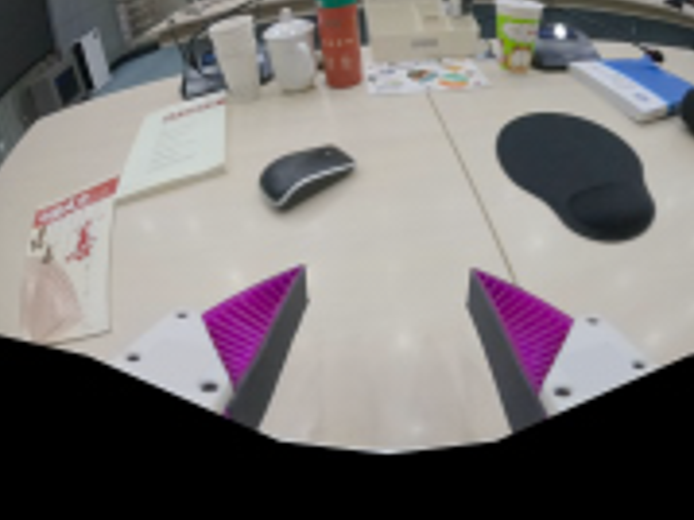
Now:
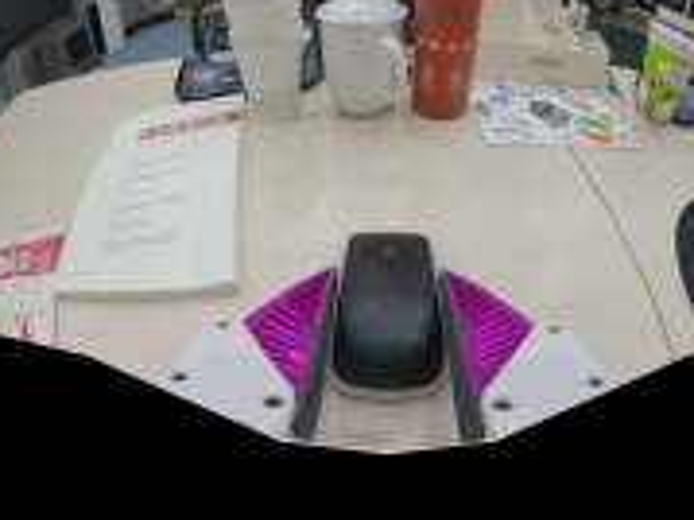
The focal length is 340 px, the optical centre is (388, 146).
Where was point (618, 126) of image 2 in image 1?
[477, 76]
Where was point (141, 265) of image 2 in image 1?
[174, 170]
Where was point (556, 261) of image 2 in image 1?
[392, 145]
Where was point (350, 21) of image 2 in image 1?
[283, 37]
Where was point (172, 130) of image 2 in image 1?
[184, 113]
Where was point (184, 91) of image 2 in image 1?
[187, 91]
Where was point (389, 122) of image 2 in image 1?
[312, 93]
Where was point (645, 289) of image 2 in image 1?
[457, 158]
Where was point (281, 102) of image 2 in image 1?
[248, 89]
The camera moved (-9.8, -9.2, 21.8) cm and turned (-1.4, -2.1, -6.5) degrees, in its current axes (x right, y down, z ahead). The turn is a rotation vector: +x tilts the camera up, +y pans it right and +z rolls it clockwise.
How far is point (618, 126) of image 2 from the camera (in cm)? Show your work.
In image 1: (477, 76)
Lens distortion: too large to triangulate
Depth ≈ 36.0 cm
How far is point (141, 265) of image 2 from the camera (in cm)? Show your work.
In image 1: (174, 170)
Lens distortion: too large to triangulate
Depth ≈ 17.9 cm
